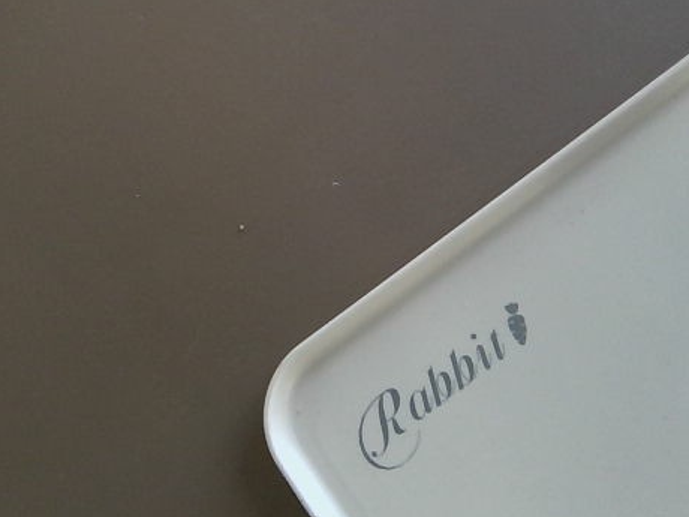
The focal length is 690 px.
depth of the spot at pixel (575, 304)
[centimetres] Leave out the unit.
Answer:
29.1
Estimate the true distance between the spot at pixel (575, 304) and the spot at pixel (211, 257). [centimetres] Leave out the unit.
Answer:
15.7
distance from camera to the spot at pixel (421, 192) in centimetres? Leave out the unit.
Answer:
30.5
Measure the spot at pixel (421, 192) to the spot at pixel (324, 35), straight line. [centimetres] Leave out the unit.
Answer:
8.8
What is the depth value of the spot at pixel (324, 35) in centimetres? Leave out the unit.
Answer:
31.9
